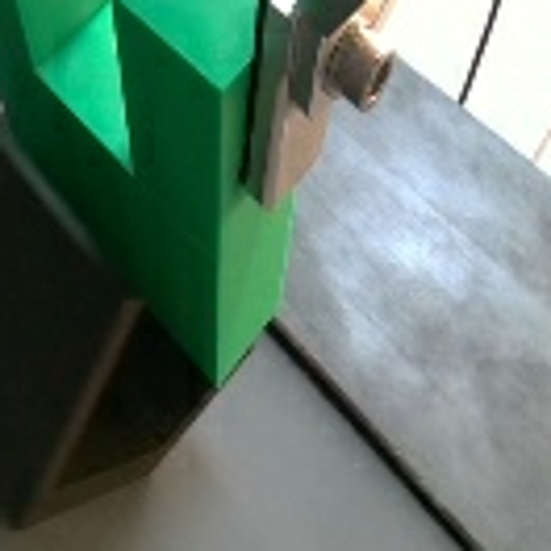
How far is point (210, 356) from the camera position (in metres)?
0.175

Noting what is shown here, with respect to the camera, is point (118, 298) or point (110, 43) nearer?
point (118, 298)

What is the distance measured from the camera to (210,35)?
0.394 ft

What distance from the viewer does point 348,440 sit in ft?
1.095

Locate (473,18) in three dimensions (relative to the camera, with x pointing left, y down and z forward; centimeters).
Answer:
(-16.1, -15.9, 55.9)

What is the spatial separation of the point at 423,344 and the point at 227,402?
14.7cm

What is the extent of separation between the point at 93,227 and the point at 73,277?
0.168 feet

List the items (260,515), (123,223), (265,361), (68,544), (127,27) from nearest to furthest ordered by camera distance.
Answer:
(127,27)
(68,544)
(123,223)
(260,515)
(265,361)

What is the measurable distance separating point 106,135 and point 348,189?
269 millimetres

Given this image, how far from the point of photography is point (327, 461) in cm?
29.5

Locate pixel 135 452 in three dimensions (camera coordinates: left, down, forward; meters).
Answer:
(0.039, 0.037, 0.179)

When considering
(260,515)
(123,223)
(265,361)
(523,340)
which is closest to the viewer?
(123,223)

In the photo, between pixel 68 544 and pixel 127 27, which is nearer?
pixel 127 27

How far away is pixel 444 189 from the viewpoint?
1.411 ft

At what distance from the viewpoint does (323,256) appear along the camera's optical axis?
39.4cm

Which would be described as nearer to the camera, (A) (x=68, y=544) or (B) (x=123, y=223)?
(A) (x=68, y=544)

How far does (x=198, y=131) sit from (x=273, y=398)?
0.190 meters

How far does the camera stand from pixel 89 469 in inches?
6.23

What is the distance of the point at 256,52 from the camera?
0.387 ft

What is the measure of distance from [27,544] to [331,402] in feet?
0.770

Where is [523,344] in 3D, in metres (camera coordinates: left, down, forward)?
(-0.135, 0.028, 0.386)

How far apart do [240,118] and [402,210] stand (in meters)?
0.304

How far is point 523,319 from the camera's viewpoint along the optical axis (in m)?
0.393
